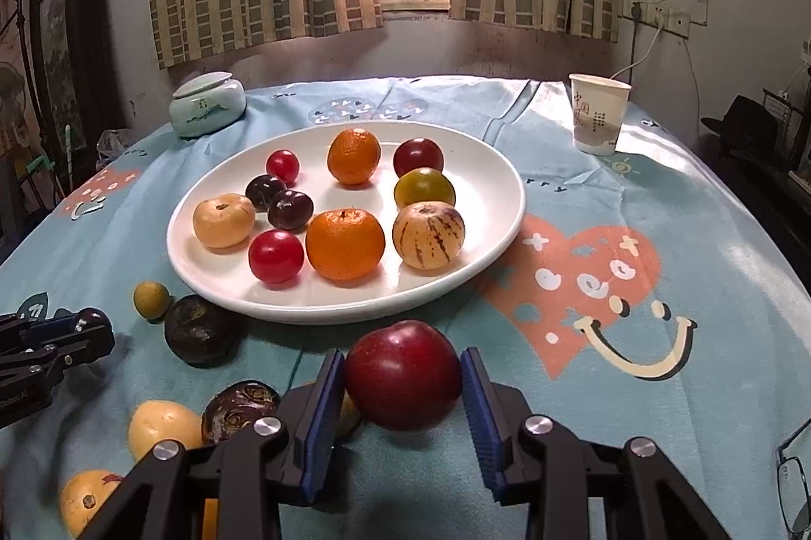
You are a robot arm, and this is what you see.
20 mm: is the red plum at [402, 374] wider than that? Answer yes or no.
yes

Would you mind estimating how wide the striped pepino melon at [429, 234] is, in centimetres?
3.9

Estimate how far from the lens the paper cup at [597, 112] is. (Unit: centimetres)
31.5

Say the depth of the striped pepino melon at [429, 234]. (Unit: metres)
0.188

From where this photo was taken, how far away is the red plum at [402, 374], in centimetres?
10.8

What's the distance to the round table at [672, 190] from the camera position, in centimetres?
26.4

